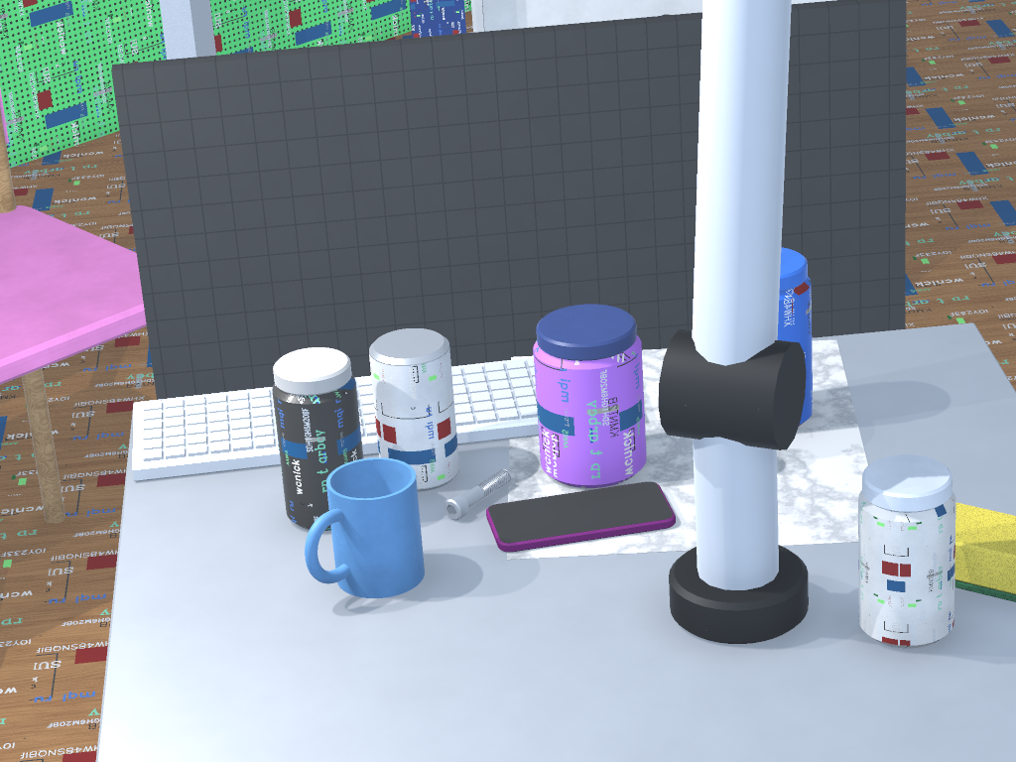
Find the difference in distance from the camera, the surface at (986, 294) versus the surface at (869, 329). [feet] 4.3 feet
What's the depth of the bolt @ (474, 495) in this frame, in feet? 6.8 feet
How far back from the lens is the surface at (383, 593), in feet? 6.4 feet
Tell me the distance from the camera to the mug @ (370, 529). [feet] 6.3 feet
